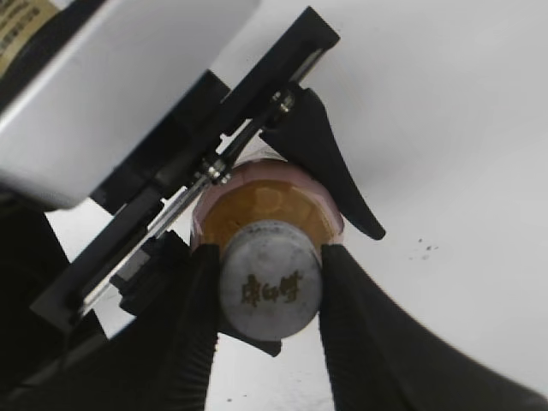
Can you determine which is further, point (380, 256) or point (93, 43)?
point (380, 256)

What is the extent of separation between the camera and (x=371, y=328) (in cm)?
7.7

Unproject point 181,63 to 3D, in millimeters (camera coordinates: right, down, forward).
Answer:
(-19, -25, 82)

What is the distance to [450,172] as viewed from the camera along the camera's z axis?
0.329 metres

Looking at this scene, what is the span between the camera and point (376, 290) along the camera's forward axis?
3.62 inches

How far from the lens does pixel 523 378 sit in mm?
355

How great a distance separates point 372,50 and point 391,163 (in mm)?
86

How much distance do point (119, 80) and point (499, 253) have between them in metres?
0.342

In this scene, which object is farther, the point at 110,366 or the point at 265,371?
the point at 265,371

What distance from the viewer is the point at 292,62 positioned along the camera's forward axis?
0.163 meters

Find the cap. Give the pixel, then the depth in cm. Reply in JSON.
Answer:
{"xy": [270, 287], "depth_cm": 11.0}

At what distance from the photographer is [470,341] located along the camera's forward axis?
347mm

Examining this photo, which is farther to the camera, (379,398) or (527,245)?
(527,245)

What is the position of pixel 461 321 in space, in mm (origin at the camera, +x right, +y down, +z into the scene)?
(151, 107, 345)

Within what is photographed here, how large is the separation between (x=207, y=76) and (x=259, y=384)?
10.89 inches

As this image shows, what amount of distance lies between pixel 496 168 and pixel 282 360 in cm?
22.6

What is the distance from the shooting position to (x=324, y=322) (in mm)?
109

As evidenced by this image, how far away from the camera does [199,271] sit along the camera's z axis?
99mm
